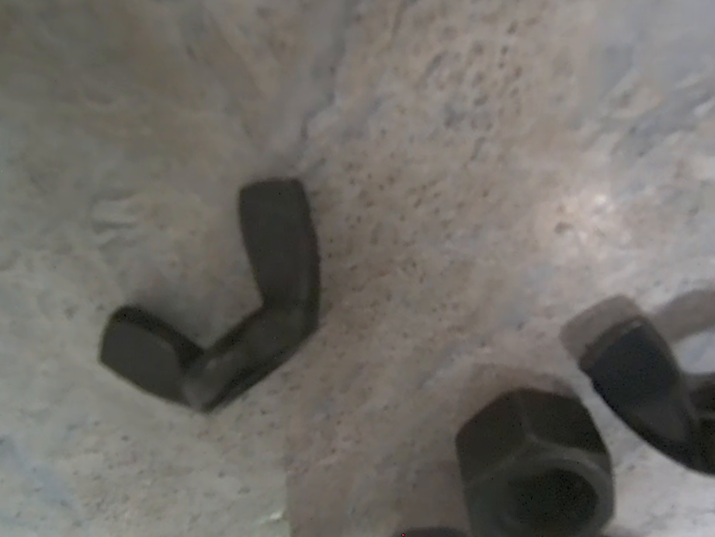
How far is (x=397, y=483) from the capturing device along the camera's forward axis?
83mm

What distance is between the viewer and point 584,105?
0.058 meters

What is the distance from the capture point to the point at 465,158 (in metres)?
0.061

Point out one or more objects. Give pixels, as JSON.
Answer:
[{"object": "wing nut", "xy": [254, 350]}]

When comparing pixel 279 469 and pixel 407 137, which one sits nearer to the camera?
pixel 407 137

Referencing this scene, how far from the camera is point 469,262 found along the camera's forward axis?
67mm

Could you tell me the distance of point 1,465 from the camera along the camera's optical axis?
0.087 meters

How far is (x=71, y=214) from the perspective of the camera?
0.068 metres

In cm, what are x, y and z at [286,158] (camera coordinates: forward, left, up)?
(6.3, 0.8, 1.2)

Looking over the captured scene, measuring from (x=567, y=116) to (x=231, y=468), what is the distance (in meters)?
0.068

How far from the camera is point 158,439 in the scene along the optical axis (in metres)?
0.082

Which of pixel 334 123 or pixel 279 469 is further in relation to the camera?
pixel 279 469

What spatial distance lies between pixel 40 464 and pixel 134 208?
4.6 cm

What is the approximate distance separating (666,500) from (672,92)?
6.4 cm

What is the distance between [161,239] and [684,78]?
65mm

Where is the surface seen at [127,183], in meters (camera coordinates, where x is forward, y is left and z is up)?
(0.066, 0.027, 0.009)

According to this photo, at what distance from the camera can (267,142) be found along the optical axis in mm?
62
